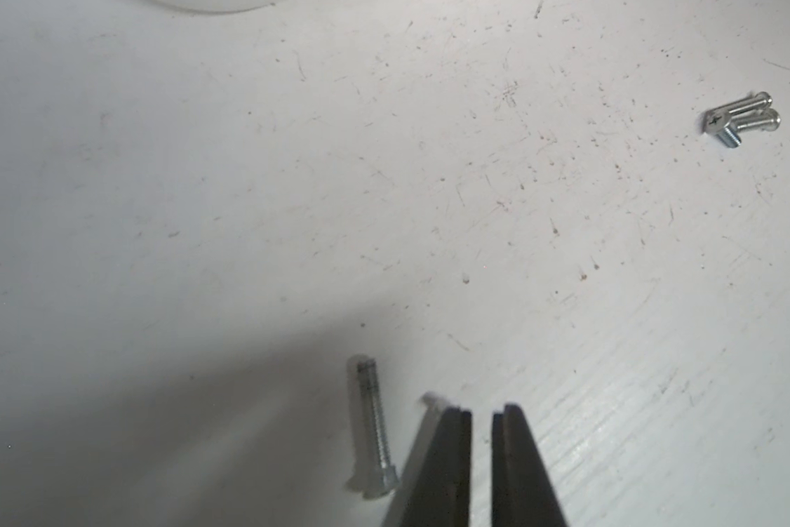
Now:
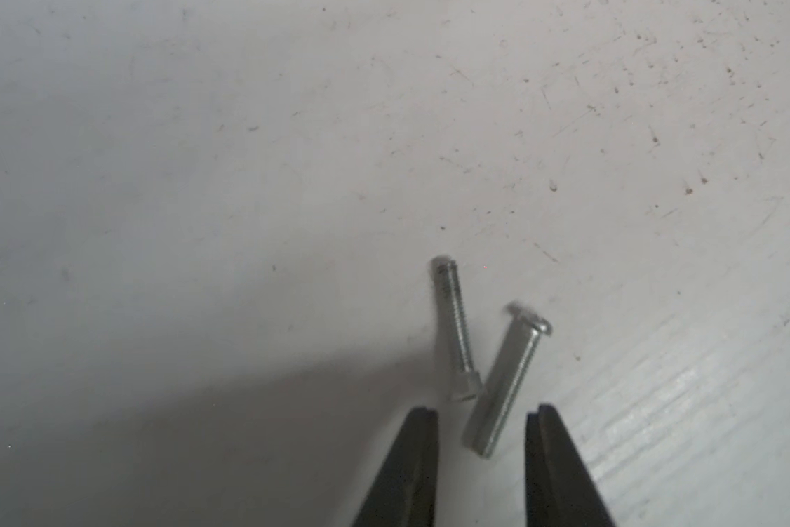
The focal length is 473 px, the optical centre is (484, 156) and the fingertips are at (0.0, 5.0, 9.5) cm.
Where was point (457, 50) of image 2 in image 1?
[379, 152]
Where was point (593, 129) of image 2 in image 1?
[502, 223]
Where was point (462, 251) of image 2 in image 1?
[381, 346]
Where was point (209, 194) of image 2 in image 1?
[125, 303]
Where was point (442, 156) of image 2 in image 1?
[363, 255]
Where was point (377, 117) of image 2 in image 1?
[300, 218]
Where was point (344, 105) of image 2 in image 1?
[268, 208]
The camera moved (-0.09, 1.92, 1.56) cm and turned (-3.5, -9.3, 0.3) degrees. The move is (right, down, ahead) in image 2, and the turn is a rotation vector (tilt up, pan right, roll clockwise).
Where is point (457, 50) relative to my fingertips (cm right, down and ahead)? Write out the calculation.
In image 1: (379, 152)
Lens distortion: small, but non-square pixels can throw off triangulation
Depth by eye ≈ 14.4 cm
Right of the camera ≈ -0.8 cm
Down from the camera ≈ -3.0 cm
From the fingertips = (right, down, depth) - fingertips = (-0.8, -3.0, 14.4) - (0.0, 5.0, 9.5) = (-0.8, -8.0, 4.9) cm
Between the fingers? no
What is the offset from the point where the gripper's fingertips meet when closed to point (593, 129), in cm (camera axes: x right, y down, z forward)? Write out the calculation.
In image 1: (502, 223)
Lens distortion: small, but non-square pixels can throw off triangulation
Depth by eye ≈ 14.5 cm
Right of the camera = (x - centre x) · depth / focal length = (593 - 484) · 14.5 / 473 = 3.3 cm
Down from the camera = (y - centre y) · depth / focal length = (129 - 156) · 14.5 / 473 = -0.8 cm
From the fingertips = (right, down, depth) - fingertips = (3.3, -0.8, 14.5) - (0.0, 5.0, 9.5) = (3.3, -5.8, 5.0) cm
Between the fingers? no
